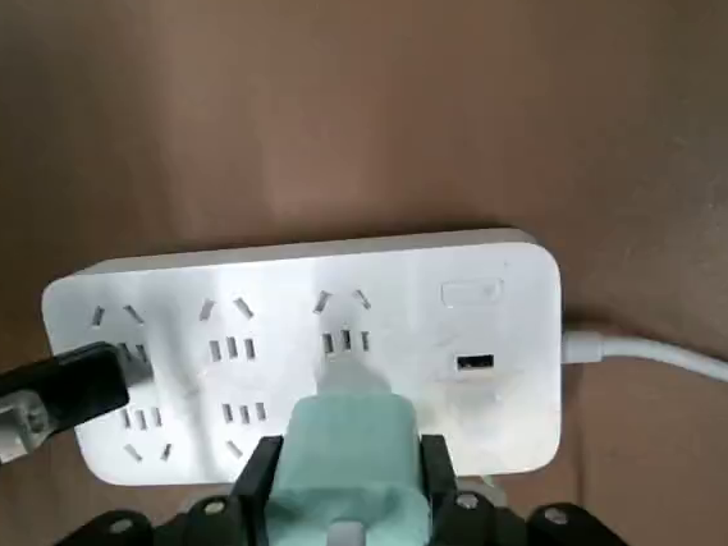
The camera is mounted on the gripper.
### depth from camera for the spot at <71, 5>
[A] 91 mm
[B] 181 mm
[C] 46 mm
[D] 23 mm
B

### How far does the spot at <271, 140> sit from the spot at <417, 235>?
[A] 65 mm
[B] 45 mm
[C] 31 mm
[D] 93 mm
A

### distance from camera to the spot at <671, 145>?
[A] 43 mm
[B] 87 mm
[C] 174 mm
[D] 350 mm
C

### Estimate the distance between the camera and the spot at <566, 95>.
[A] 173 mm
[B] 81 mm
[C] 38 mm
A

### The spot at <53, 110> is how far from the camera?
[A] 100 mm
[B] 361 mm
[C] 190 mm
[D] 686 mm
C

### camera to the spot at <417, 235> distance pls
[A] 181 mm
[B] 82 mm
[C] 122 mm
A

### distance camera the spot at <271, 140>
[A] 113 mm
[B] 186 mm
B

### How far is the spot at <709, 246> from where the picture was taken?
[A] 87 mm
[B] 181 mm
B

